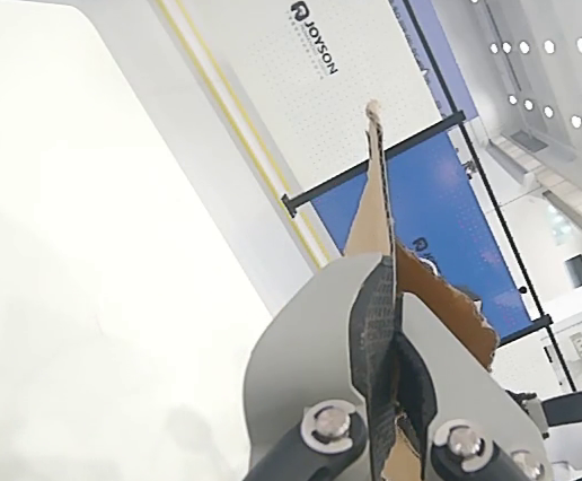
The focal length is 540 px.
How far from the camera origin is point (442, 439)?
83mm

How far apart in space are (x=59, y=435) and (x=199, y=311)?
0.898ft

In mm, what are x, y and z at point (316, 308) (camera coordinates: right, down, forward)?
(5, 14, 113)

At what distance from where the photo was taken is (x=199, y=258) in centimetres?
72.1

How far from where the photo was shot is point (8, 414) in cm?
36.9

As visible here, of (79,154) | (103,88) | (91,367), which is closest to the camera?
(91,367)

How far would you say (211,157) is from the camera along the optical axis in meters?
2.735

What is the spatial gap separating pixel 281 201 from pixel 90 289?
9.385ft

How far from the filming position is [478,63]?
753.7 cm

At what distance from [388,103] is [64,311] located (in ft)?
9.448

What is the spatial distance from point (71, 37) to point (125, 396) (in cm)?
43.8

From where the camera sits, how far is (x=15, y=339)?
406 mm

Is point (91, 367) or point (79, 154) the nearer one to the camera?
point (91, 367)

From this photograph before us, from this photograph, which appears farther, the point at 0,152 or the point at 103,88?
the point at 103,88

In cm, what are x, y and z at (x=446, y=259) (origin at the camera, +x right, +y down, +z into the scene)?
(99.0, 11.2, 339.0)

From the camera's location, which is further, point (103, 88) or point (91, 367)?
point (103, 88)

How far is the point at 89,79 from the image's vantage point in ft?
2.259

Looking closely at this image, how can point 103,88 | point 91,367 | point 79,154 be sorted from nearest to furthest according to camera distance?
1. point 91,367
2. point 79,154
3. point 103,88

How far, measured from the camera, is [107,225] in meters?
0.579

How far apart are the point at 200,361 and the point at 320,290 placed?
0.513 meters

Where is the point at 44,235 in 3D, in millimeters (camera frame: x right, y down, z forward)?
(-201, -3, 490)

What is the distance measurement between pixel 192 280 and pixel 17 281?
0.256 meters

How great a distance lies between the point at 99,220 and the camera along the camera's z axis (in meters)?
0.569
